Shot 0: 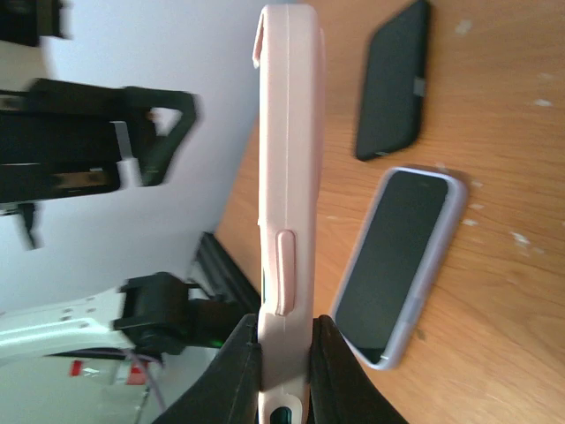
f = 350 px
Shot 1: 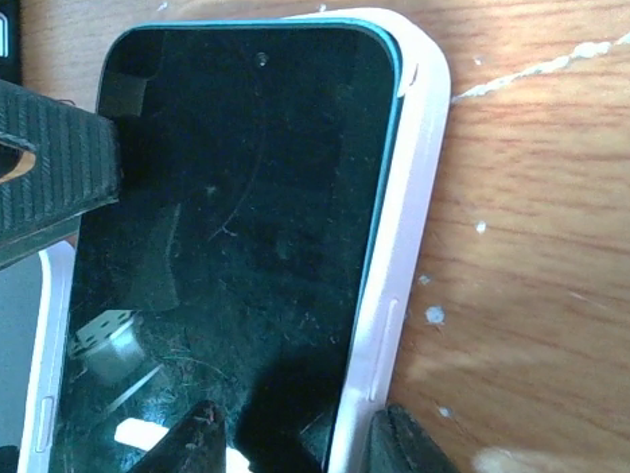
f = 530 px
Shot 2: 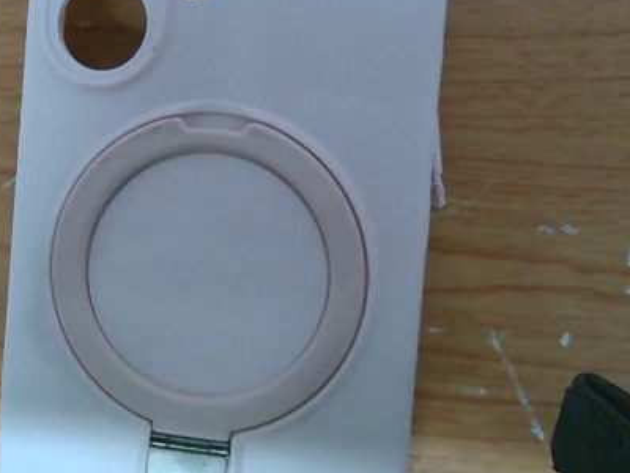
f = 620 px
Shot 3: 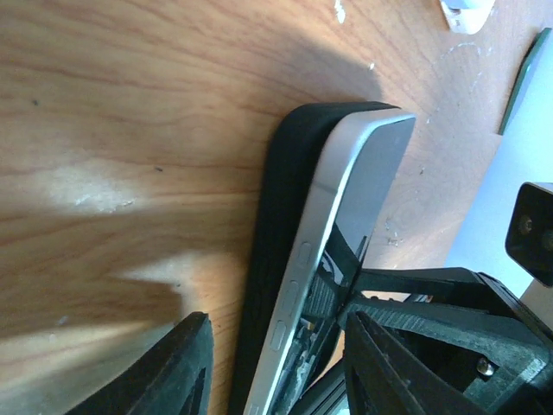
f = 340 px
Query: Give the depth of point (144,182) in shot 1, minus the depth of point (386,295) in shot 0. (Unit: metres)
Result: -0.137
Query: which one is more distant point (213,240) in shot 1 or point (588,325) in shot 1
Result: point (213,240) in shot 1
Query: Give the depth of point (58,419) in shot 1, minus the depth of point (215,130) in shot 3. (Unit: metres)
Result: 0.070
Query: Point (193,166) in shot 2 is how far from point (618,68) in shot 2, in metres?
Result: 0.080
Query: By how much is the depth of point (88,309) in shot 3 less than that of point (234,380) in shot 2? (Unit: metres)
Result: 0.039
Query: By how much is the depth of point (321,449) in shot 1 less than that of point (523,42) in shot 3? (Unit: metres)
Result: 0.275
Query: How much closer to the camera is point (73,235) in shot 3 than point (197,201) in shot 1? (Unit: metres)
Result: 0.052
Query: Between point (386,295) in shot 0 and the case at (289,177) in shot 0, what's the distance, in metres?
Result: 0.217
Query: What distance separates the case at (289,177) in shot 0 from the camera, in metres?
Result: 0.069
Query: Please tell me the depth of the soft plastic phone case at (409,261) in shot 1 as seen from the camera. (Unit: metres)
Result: 0.092
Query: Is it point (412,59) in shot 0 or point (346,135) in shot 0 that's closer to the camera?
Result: point (412,59) in shot 0
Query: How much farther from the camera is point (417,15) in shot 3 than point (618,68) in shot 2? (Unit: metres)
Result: 0.020
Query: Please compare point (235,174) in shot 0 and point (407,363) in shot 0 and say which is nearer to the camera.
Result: point (407,363) in shot 0
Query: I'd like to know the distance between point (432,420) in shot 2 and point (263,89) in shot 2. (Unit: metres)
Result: 0.069
